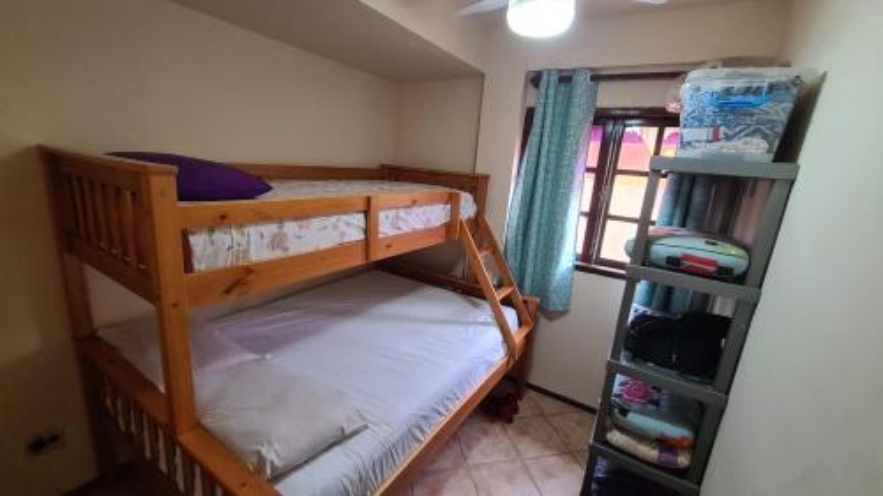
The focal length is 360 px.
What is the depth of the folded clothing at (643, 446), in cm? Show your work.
Opposite edges: (606, 438), (689, 461)
True span: about 37.2 cm
Span in pixels = sqrt((689 - 606)^2 + (461 - 438)^2) = 86 px
Distance from the camera = focal length * true span / span in pixels = 360 * 37.2 / 86 = 155.7 cm
